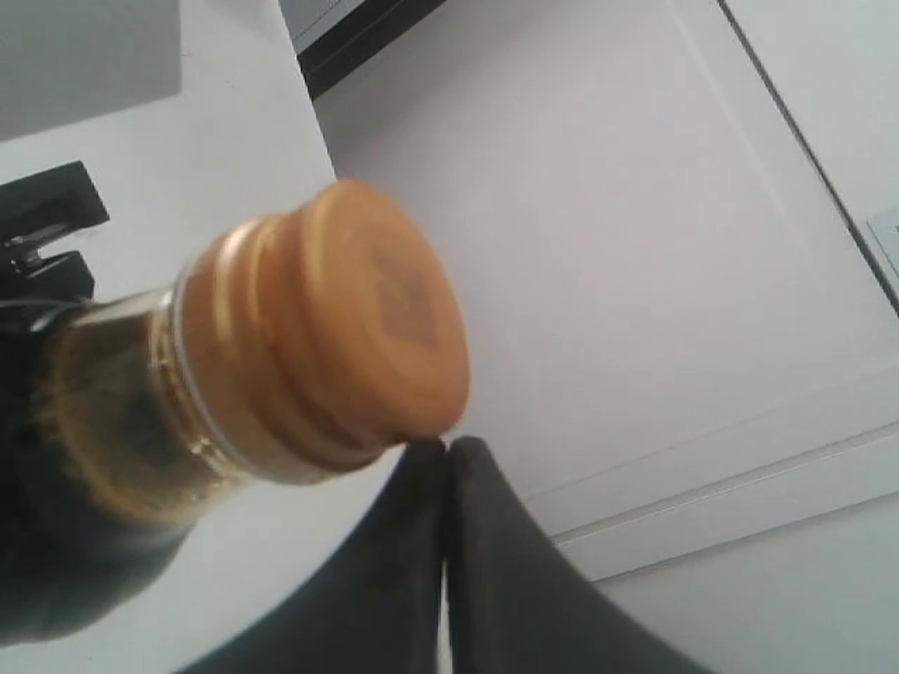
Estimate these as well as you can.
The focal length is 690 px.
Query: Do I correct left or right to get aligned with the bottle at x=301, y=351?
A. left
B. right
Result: A. left
